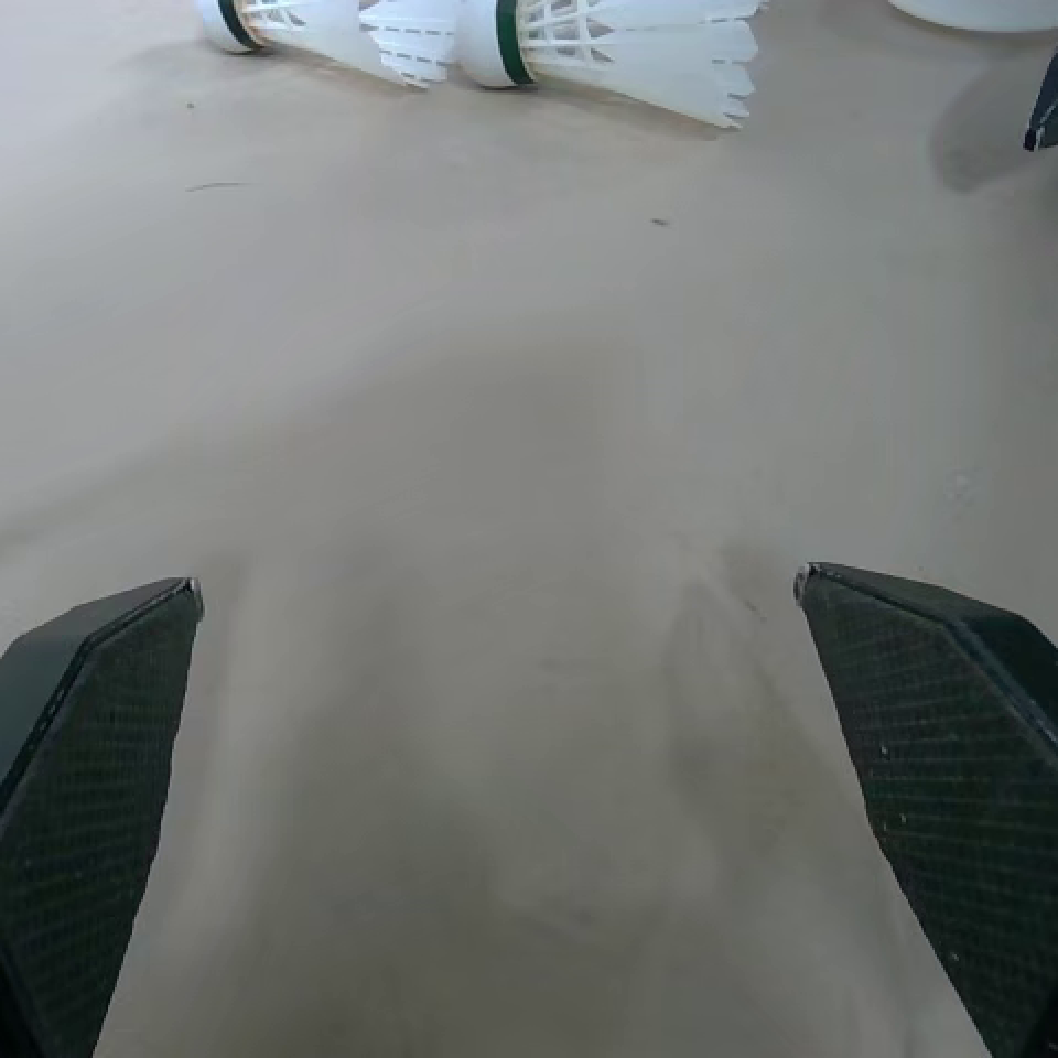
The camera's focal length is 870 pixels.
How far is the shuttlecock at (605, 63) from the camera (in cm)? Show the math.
Physical size ≈ 7.5 cm
Edges: (461, 63), (743, 63)
Apparent size = 743 - 461 = 282 px
Depth = focal length × physical size / apparent size = 870 × 7.5 / 282 = 23.1 cm
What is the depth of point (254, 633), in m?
0.128
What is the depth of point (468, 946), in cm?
10.0
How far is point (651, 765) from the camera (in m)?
0.113
